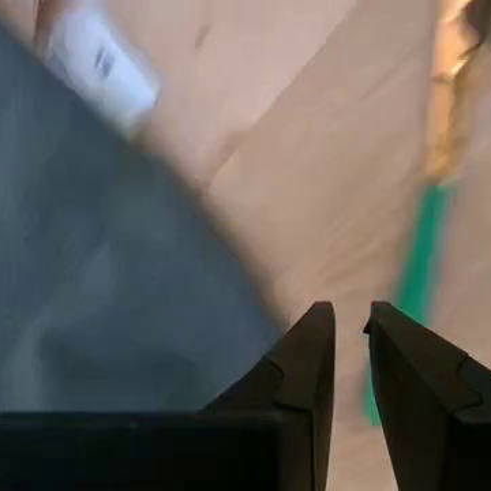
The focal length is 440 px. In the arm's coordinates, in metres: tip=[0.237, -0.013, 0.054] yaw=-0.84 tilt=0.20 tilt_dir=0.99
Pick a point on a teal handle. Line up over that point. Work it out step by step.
Teal handle: pixel (420, 272)
Spot straight below the gripper: (342, 269)
Gap right in the image ≈ 0.031 m
Gap up in the image ≈ 0.000 m
Image right, in the arm's axes = (cos(yaw), sin(yaw)) = (cos(-0.84), sin(-0.84)) = (0.667, -0.745)
Image up, in the arm's axes = (-sin(yaw), cos(yaw)) = (0.745, 0.667)
Move = gap right · image right + gap up · image up = 0.031 · (0.667, -0.745) + 0.000 · (0.745, 0.667) = (0.021, -0.023) m
New position = tip + move = (0.237, -0.013) + (0.021, -0.023) = (0.258, -0.036) m
Distance to move = √(0.021² + (-0.023)²) = 0.031 m
Lined up before the move (within 0.02 m)? 0.031 ≥ 0.02, so no
